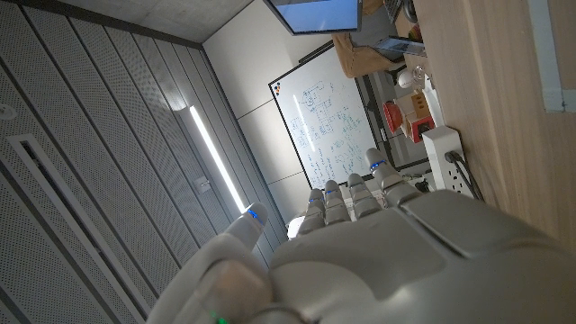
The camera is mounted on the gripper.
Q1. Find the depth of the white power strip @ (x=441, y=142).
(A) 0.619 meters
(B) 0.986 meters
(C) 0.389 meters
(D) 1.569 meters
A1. C

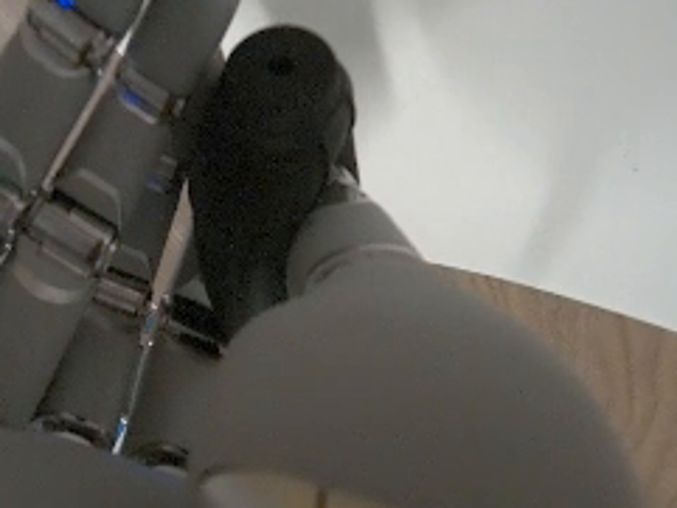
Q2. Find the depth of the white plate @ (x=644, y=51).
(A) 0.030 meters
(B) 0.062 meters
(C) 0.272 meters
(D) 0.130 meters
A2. D

